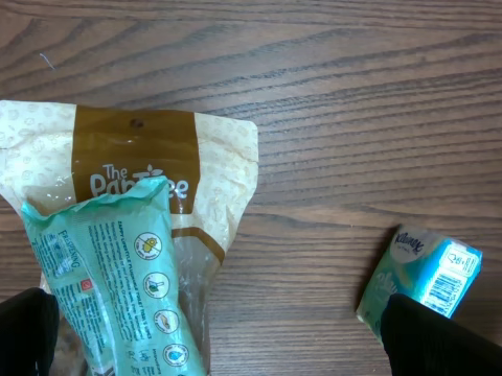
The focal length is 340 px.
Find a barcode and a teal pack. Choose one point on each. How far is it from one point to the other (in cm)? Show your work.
Barcode: at (447, 287), depth ≈ 19.0 cm
Teal pack: at (428, 267), depth ≈ 19.4 cm
Offset in the image plane ≈ 1.4 cm
Depth offset = 19.4 - 19.0 = 0.4 cm
Distance = √(offset in the image plane² + depth offset²) = √(1.4² + 0.4²) = 1.5 cm
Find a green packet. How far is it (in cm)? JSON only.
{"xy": [103, 244], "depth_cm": 15.8}
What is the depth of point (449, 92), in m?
0.24
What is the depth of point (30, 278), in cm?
22.3
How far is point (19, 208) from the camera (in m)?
0.18
